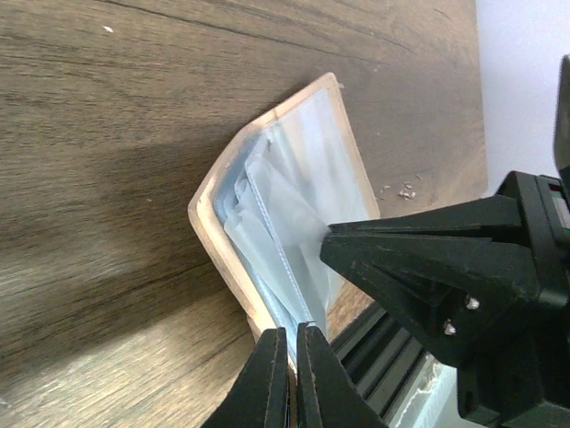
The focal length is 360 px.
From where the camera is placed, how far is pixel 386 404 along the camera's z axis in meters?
0.277

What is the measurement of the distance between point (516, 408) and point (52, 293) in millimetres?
155

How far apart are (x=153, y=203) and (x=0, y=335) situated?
2.30 inches

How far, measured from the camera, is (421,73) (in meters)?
0.364

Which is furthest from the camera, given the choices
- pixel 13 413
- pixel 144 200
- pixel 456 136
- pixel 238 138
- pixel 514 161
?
pixel 514 161

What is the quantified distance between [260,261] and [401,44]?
0.949 ft

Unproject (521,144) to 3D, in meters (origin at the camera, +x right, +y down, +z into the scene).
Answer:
(0.411, -0.120, 0.615)

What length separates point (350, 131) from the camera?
240 millimetres

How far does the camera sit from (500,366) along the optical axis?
5.28 inches

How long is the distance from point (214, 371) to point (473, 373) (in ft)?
0.346

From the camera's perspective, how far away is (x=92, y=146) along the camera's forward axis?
4.59 inches

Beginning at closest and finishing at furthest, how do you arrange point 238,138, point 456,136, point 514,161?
1. point 238,138
2. point 456,136
3. point 514,161

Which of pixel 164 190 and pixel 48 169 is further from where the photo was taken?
pixel 164 190

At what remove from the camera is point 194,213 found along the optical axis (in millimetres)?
106

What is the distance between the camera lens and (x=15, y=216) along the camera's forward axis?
10.0 centimetres

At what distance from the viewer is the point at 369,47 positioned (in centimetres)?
27.5

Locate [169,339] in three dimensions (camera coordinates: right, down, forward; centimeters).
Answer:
(-4.4, 4.7, 13.6)

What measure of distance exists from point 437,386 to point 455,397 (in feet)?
0.261

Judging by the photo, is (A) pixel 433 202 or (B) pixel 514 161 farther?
(B) pixel 514 161

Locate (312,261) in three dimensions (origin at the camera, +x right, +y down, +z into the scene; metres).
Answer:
(0.012, 0.021, 0.154)

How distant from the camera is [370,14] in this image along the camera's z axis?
10.91 inches

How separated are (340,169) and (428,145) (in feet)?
0.634

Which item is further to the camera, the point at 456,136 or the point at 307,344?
the point at 456,136
